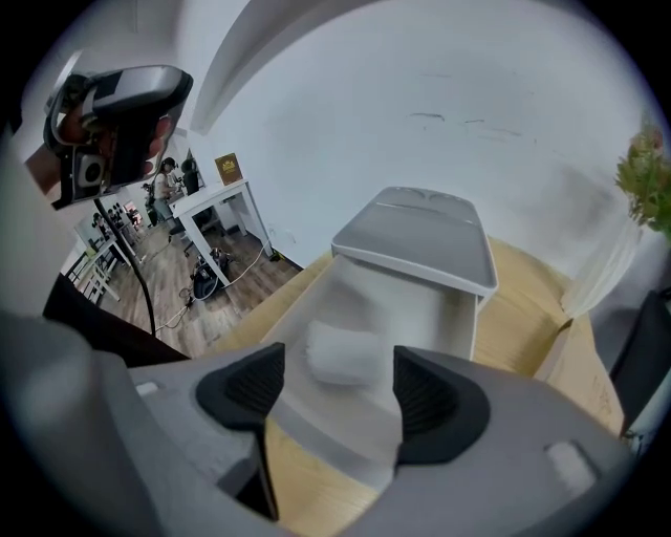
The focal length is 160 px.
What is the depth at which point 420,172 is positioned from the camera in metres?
0.347

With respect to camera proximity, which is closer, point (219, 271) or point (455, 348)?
point (455, 348)

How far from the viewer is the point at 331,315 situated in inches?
7.57

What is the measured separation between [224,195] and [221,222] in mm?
1055

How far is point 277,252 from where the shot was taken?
1406 mm

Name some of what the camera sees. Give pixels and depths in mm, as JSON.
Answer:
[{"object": "box", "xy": [461, 316], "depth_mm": 151}]

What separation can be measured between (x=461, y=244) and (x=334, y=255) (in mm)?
166

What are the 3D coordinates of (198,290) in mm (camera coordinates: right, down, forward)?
(-1222, 206, 1147)

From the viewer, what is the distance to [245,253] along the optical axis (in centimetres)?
151.8

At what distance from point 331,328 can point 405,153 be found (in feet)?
1.462

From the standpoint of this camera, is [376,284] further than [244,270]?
No

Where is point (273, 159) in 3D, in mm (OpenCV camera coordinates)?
(-325, -558, 701)

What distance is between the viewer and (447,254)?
15.8cm

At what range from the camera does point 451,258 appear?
152mm

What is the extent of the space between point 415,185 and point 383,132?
169mm

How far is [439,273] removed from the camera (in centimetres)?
13.3

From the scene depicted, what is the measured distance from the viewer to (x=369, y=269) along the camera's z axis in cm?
21.9

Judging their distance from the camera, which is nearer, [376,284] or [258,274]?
[376,284]
